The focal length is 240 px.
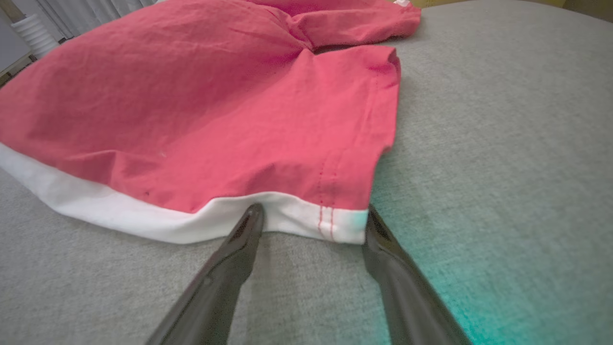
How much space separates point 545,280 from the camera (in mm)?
76

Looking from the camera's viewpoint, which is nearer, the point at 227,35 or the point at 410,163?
the point at 410,163

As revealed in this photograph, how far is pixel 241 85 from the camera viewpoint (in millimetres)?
160

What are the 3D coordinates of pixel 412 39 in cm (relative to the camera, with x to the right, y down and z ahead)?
(8.7, -12.7, 19.2)

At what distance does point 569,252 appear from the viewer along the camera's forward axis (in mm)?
79

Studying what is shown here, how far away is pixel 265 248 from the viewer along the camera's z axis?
99mm

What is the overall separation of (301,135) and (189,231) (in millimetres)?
73

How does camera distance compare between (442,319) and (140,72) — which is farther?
(140,72)

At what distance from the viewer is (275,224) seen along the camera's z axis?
104 mm

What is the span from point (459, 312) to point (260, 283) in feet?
0.227

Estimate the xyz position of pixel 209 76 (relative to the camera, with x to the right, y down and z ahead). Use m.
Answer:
(-0.062, -0.074, 0.149)

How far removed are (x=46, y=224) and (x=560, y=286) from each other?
0.241 metres

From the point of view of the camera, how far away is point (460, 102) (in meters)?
0.132

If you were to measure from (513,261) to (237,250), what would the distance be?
0.096 m

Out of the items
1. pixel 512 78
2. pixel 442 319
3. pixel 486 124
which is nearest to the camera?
pixel 442 319

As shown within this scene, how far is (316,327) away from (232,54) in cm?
16.5

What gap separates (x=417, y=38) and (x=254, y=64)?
0.448 ft

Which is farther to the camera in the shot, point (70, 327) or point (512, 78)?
point (512, 78)

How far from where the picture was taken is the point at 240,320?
3.31 inches

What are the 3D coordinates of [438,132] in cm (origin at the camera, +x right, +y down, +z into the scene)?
(6.8, -3.0, 12.0)

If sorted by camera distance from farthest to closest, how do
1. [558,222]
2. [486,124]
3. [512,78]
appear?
[512,78], [486,124], [558,222]

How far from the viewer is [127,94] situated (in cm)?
13.2

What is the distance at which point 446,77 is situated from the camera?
0.149 metres
